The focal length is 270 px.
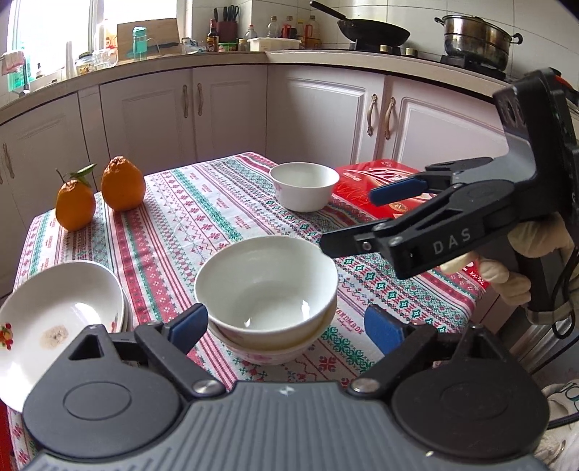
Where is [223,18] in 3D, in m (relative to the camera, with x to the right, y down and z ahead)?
(-0.365, -1.303, 1.127)

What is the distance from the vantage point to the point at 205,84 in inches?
37.50

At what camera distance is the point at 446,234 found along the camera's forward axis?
10.7 centimetres

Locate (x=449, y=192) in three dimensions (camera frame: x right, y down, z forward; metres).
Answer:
(0.098, -0.030, 0.139)

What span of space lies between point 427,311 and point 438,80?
627 mm

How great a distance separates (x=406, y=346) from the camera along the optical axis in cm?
8.1

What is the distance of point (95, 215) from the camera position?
0.394 metres

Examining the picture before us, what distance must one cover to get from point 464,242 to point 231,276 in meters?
0.184

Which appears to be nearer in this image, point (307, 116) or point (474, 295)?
point (474, 295)

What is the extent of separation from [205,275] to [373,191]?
0.166 meters

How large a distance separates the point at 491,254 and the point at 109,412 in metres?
0.207

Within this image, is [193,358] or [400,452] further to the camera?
[193,358]

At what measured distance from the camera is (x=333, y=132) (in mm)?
954

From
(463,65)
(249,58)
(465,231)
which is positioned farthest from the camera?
(249,58)

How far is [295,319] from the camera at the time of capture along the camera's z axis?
0.747 feet

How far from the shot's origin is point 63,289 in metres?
0.221

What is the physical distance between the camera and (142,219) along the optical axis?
0.389 m

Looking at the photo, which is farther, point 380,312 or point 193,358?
point 193,358

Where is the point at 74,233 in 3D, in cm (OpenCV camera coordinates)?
(-35.6, -1.7, 35.0)

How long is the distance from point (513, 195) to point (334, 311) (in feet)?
0.473

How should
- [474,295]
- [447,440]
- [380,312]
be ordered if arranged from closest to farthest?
[447,440] < [380,312] < [474,295]

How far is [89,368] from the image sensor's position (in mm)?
54

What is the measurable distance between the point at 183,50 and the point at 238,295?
1.495 m
